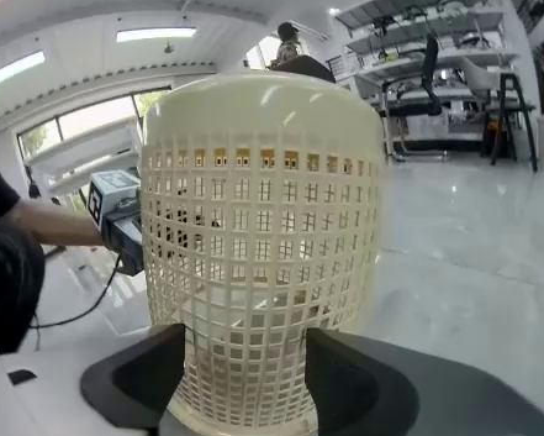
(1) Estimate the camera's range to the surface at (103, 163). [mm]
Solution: 908
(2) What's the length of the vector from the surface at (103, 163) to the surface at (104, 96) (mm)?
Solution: 3560
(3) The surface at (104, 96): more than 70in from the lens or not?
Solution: yes
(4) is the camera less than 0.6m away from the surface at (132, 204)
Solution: yes
